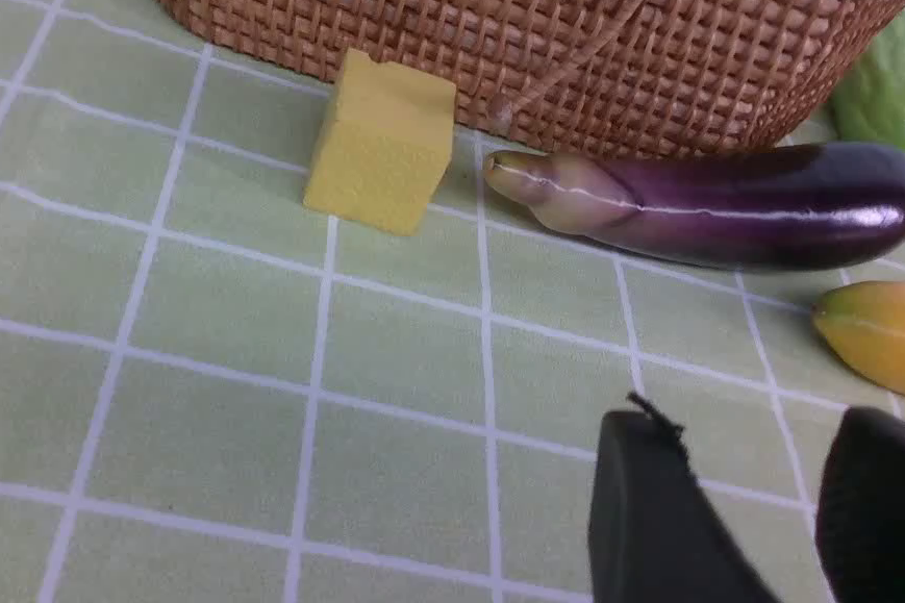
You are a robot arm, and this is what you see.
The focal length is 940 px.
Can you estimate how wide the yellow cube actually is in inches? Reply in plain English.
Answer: 1.4 inches wide.
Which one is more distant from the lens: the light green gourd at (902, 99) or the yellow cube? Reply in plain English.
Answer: It's the light green gourd.
